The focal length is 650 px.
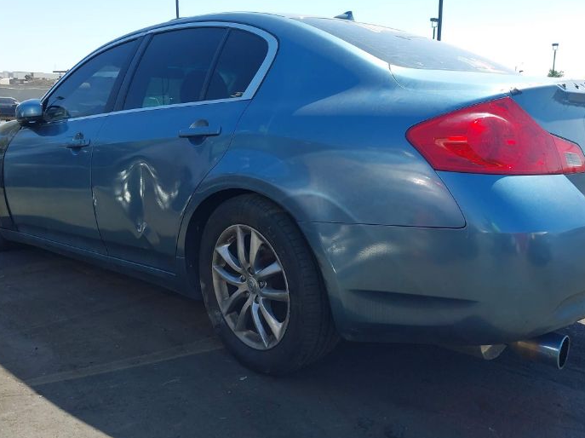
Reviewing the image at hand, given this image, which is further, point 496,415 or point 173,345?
point 173,345

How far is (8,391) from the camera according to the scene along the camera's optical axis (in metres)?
2.81

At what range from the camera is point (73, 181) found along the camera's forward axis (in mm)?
3858

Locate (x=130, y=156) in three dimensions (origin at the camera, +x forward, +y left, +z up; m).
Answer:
(3.40, 0.85, 0.33)

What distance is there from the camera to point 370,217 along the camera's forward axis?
2.36 meters

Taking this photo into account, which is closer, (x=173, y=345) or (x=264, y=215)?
(x=264, y=215)

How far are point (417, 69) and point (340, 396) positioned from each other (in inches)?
55.4

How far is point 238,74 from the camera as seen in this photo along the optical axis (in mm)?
3073

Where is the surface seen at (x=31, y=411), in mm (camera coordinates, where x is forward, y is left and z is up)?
(2641, 1052, -772)

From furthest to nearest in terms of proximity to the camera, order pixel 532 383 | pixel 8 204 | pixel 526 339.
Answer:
pixel 8 204
pixel 532 383
pixel 526 339

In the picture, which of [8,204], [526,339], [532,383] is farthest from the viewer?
[8,204]

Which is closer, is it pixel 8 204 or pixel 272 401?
pixel 272 401

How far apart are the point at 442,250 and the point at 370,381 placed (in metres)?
0.90

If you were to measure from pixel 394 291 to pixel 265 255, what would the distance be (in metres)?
0.69

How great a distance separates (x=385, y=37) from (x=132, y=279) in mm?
2321

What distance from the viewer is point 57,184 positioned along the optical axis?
158 inches

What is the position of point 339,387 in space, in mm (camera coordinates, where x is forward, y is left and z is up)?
(2825, -202, -726)

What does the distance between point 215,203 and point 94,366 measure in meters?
0.95

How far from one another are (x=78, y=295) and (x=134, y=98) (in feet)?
4.31

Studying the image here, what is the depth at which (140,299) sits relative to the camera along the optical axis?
3988 mm

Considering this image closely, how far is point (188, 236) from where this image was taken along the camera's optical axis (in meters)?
3.14

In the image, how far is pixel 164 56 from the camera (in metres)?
3.59

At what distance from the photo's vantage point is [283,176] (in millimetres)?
2622
